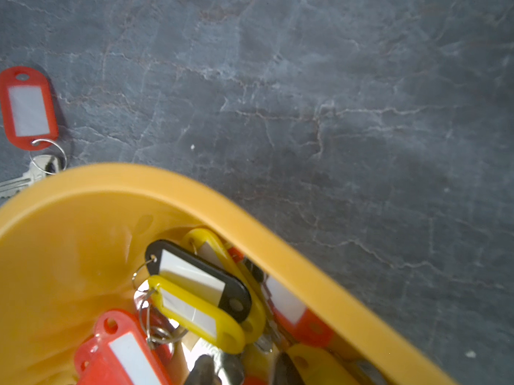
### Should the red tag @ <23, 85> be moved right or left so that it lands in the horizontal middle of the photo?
Right.

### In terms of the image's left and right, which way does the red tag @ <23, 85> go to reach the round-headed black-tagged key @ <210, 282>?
Right.

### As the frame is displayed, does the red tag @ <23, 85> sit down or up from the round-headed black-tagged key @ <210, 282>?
Up.

